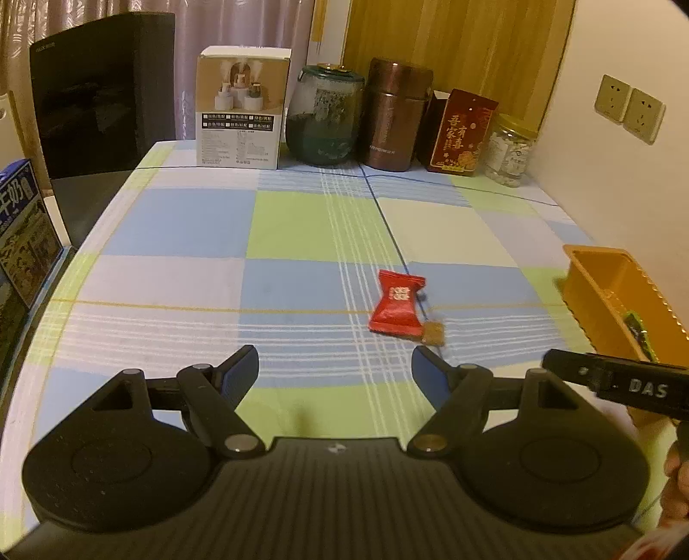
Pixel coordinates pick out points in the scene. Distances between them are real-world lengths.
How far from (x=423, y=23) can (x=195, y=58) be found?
3.404ft

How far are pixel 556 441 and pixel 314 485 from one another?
0.171 ft

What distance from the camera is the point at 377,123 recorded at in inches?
19.41

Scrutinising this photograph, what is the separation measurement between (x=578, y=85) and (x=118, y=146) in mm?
1032

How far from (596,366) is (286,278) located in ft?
0.896

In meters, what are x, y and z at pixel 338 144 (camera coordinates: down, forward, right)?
(-0.205, 0.486, 0.005)

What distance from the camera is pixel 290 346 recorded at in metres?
0.257

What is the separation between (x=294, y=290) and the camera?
304 millimetres

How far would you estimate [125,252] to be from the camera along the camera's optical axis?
0.300 meters

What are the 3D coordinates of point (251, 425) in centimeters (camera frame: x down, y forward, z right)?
(10.6, 20.2, -5.8)

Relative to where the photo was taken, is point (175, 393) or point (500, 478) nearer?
point (500, 478)

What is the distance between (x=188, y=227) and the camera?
34.8cm

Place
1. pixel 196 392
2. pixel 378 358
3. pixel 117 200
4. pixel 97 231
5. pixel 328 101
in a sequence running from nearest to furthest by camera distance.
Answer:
pixel 196 392 < pixel 378 358 < pixel 97 231 < pixel 117 200 < pixel 328 101

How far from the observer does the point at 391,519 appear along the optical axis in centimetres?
4.1

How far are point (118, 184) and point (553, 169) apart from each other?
1.019 metres

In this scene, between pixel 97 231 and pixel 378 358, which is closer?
pixel 378 358

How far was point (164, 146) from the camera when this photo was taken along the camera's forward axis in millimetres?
506

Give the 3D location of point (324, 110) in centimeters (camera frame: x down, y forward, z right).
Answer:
(-24.9, 45.1, -1.7)

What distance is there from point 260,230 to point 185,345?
16.9 centimetres

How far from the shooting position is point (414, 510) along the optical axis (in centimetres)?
4.2

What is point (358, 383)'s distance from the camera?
24.1 cm

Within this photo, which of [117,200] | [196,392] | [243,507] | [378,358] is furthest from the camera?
[117,200]

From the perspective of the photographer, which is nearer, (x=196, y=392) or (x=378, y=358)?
(x=196, y=392)
